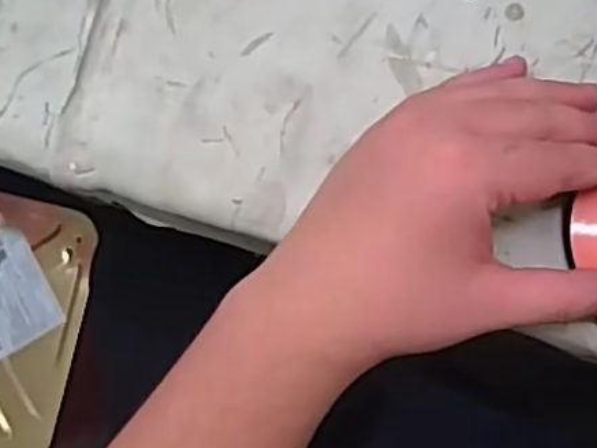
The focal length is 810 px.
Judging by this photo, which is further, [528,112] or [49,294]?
[49,294]

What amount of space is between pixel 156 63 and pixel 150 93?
0.01m

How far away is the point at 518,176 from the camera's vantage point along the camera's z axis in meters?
0.29

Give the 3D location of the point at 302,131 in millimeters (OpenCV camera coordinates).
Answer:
(3, -41, 368)

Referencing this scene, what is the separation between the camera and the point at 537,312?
1.006 ft

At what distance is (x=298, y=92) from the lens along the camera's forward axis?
370 millimetres

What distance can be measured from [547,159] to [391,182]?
0.06 m

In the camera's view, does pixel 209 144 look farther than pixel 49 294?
No

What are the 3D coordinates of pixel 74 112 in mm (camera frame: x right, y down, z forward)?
(-104, -51, 393)

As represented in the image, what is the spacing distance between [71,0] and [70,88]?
4.1 centimetres

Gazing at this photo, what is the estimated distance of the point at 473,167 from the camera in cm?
29.0

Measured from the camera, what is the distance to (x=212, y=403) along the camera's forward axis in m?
0.32

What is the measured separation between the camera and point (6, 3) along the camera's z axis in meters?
0.41

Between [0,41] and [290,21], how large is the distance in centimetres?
14.3

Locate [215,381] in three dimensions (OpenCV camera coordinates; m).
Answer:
(-0.032, 0.062, 0.316)

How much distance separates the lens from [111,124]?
387 mm

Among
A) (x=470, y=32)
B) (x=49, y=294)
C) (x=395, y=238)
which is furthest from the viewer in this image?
(x=49, y=294)

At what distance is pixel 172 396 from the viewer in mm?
327

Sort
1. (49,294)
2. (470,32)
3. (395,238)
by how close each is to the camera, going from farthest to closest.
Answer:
1. (49,294)
2. (470,32)
3. (395,238)

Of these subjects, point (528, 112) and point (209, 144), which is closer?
point (528, 112)

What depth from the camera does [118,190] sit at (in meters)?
0.39

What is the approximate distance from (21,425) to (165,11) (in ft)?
1.72

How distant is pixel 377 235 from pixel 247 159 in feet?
0.32
